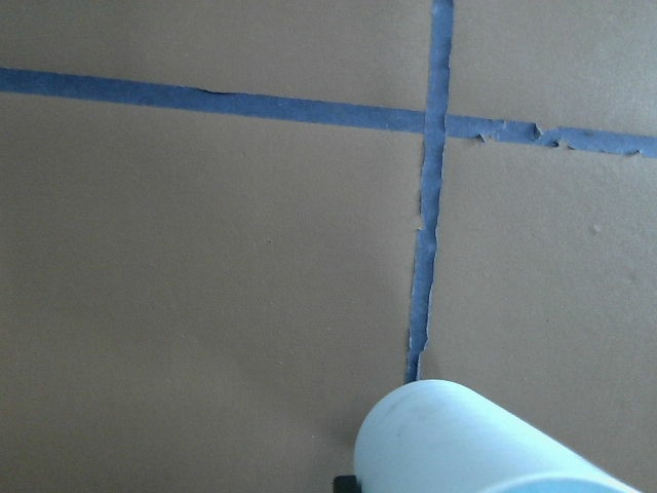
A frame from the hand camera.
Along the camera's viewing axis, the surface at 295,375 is 208 mm out.
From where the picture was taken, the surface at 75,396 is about 199 mm away.
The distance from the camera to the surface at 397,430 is 156 mm.
